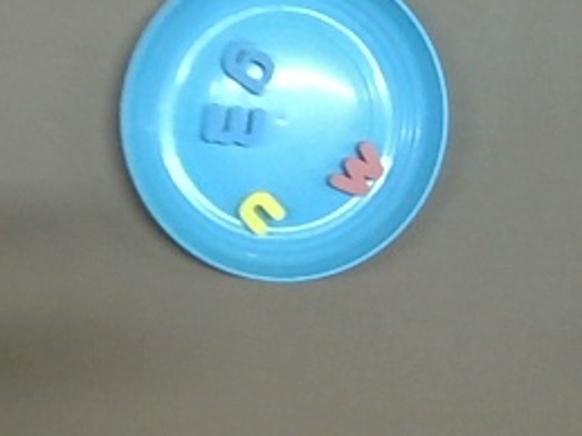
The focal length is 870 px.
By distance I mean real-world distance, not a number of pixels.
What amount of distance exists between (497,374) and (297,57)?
0.244 metres

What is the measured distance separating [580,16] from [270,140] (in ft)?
0.696

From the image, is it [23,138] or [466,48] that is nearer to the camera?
[23,138]

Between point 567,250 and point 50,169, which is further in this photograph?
point 567,250

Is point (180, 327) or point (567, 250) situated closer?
point (180, 327)

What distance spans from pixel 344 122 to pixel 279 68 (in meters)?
0.053

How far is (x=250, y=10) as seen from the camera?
531 mm

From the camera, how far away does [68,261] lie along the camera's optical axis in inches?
20.95

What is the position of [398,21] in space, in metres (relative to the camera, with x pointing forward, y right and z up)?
(0.537, 0.064, 0.120)

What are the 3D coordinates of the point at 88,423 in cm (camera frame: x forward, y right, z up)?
(54.5, -12.9, -13.1)

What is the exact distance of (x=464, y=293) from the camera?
1.891 feet

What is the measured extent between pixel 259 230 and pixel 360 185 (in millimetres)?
69

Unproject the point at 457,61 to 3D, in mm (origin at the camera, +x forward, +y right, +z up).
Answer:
(559, 103, 98)

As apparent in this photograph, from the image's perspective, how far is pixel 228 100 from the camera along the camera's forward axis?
53.6cm

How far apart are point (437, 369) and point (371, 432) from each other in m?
0.059

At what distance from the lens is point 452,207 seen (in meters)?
0.569

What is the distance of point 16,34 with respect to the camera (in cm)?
51.3

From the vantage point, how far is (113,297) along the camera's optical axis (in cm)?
53.9

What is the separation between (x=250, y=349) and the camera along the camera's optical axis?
21.93 inches

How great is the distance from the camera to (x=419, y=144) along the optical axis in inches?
21.71

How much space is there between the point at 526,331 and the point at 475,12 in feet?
0.683
